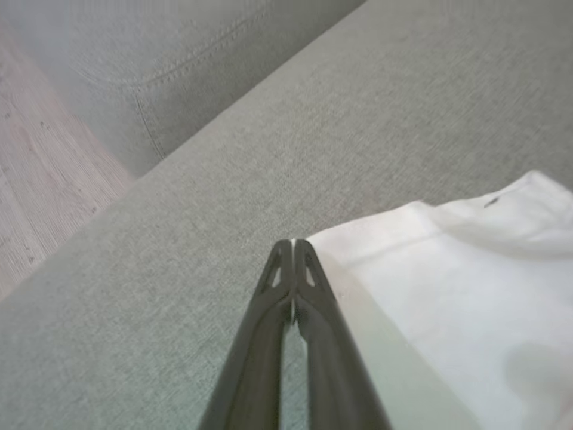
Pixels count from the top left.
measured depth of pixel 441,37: 17.1 centimetres
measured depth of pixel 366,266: 11.8 centimetres
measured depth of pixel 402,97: 15.5 centimetres
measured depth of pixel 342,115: 15.9 centimetres
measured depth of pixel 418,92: 15.4 centimetres
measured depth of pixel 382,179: 13.5 centimetres
